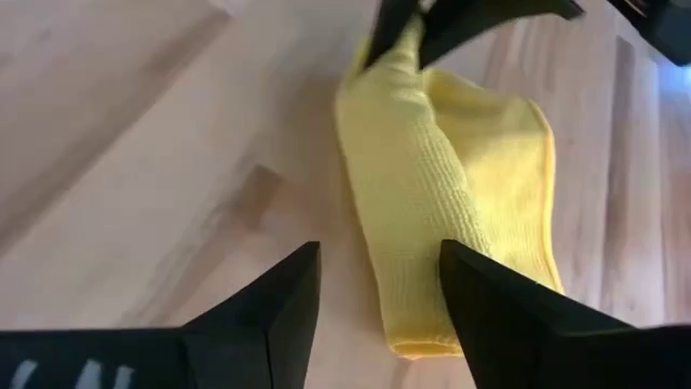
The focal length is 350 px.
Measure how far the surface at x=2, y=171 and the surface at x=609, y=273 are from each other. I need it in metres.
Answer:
Approximately 0.259 metres.
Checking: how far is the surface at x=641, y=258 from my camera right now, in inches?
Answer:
Approximately 7.7 inches.
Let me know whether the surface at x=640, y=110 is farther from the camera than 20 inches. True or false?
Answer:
False.
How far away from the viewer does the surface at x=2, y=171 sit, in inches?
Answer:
Approximately 4.1 inches.
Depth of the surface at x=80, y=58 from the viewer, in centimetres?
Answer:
Approximately 12.4 centimetres.
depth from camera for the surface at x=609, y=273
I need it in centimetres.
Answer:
Approximately 18.3 centimetres.
